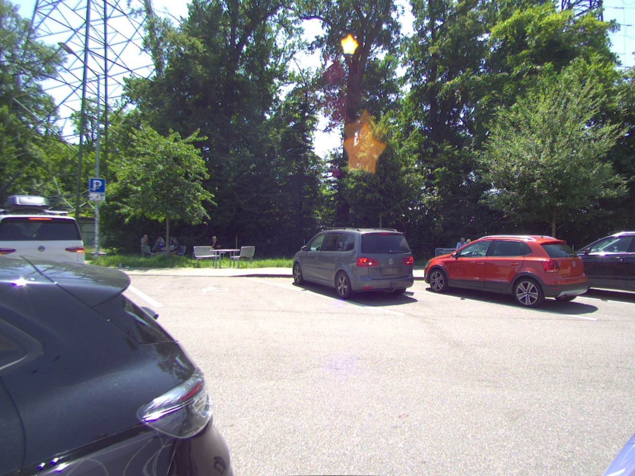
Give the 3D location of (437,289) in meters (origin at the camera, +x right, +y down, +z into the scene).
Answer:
(3.14, 1.31, 10.22)

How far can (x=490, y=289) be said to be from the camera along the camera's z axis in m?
8.91

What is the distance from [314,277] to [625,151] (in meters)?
19.9

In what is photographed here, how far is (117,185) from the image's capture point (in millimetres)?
30287

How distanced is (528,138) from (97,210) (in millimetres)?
29428

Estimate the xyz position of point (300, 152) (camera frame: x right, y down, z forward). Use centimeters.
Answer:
(-119, -574, 2734)

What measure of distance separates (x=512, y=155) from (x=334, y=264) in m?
13.6

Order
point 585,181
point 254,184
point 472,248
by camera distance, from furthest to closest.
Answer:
point 254,184 → point 585,181 → point 472,248

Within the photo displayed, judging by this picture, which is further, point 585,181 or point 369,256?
point 585,181

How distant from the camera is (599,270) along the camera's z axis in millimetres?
9424

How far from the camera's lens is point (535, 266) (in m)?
8.02

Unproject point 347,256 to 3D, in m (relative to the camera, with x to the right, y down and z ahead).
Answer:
(0.70, 0.42, 9.03)

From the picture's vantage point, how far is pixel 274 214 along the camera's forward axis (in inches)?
1134

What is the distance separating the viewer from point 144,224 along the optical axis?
30.7m

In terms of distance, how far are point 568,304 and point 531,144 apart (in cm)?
1192

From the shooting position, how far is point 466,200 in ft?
78.2

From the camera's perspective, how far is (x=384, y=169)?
17.9 m

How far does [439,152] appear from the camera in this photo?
30.3 m

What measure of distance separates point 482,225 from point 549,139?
7056 millimetres

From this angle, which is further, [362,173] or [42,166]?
[42,166]

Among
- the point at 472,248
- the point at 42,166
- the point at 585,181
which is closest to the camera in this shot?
the point at 472,248

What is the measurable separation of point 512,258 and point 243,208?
19.9 metres
